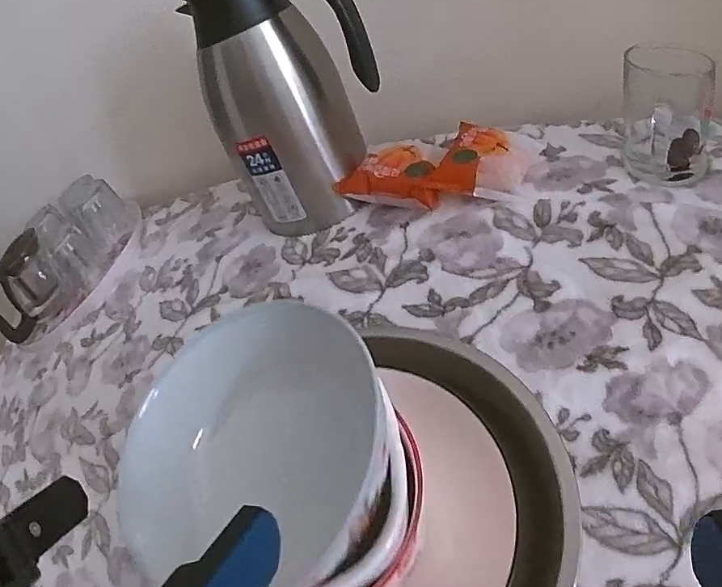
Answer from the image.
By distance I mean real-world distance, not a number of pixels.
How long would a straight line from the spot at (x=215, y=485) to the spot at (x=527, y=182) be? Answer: 37.0 cm
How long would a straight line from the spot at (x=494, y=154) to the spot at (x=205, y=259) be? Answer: 32.3 cm
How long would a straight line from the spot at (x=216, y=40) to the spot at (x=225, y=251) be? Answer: 23.0 cm
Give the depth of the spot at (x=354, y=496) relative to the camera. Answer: 12.7 cm
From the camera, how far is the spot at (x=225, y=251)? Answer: 53.2 cm
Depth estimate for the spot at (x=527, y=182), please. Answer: 43.0 cm
